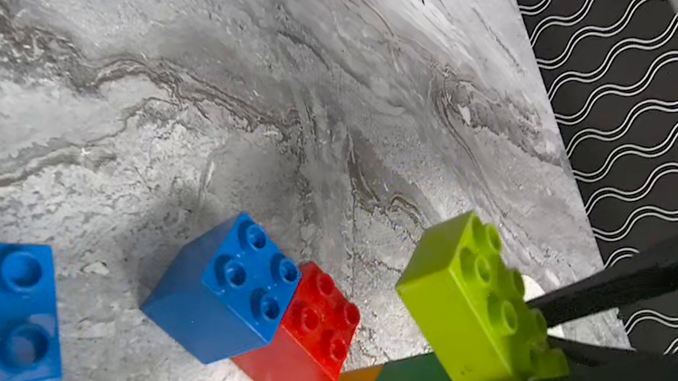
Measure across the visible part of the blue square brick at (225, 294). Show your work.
Actual span ≈ 4.7 cm
Edges: (182, 345), (272, 241)
Apparent span = √((272 - 182)² + (345 - 241)²) = 138 px
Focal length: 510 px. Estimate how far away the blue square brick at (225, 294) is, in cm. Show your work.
Depth = focal length × actual span / apparent span = 510 × 4.7 / 138 = 17.4 cm
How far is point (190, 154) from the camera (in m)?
0.213
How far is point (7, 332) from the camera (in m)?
0.111
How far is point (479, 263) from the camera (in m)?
0.147
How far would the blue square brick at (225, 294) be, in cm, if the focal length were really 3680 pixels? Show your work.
Depth = focal length × actual span / apparent span = 3680 × 4.7 / 138 = 125.3 cm
